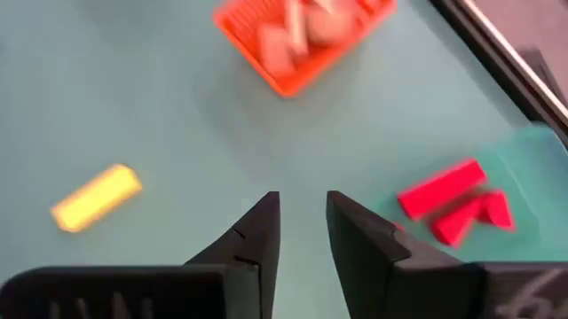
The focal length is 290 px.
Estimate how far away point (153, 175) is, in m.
0.33
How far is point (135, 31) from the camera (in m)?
0.36
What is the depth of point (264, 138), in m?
0.33
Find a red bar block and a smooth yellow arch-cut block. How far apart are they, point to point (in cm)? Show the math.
Red bar block: at (422, 198), depth: about 29.1 cm
Smooth yellow arch-cut block: at (115, 185), depth: about 32.0 cm
Gap in the image plane: about 32.7 cm
Depth gap = 32.0 - 29.1 = 2.9 cm
Straight-line distance = sqrt(gap in the image plane^2 + depth gap^2) = sqrt(32.7^2 + 2.9^2) = 32.8 cm
